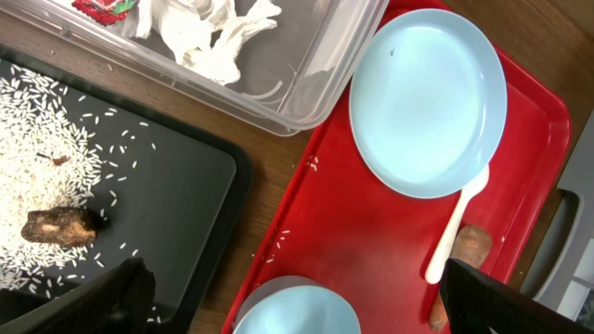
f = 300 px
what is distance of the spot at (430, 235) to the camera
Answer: 33.8 cm
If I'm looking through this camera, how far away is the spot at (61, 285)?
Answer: 24.3 cm
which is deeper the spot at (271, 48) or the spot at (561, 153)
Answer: the spot at (561, 153)
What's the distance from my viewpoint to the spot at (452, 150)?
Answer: 33.0 cm
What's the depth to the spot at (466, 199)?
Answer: 34.0 cm
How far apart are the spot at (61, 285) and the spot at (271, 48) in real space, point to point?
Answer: 26.4 cm
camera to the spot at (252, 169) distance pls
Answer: 27.5 cm
